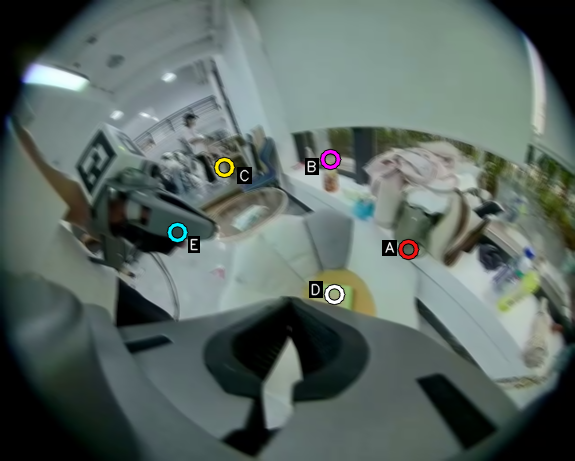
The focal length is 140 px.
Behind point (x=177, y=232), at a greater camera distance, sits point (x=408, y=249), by 26 cm.
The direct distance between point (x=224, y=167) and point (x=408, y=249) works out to 290 cm.
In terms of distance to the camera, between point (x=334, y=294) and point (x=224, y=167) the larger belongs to point (x=224, y=167).
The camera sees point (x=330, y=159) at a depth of 131 cm.
